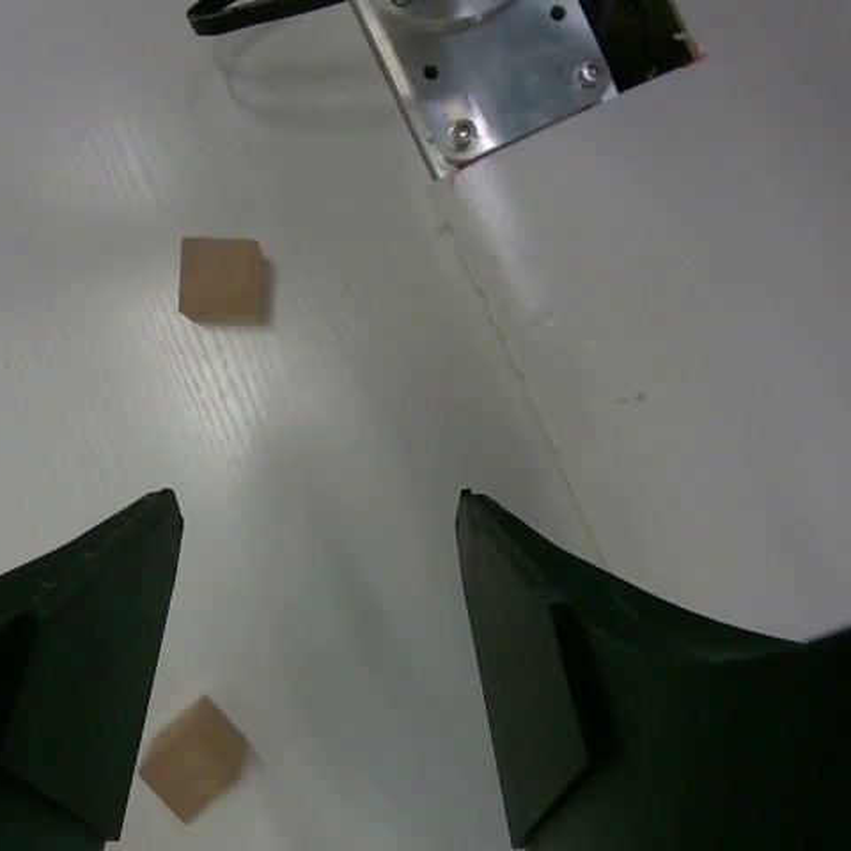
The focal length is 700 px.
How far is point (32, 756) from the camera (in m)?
0.086
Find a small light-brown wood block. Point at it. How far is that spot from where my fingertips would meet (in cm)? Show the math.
Where the fingertips would meet: pixel (315, 512), depth ≈ 14.9 cm
Small light-brown wood block: pixel (195, 757), depth ≈ 27.3 cm
Ahead = object depth − fingertip depth = 27.3 − 14.9 = 12.4 cm
Right of the fingertips ≈ -5.3 cm
Down from the fingertips ≈ 11.3 cm
Distance = √(ahead² + right² + down²) = √(12.4² + (-5.3)² + 11.3²) = 17.6 cm
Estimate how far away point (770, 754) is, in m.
0.051
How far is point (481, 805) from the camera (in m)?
0.307
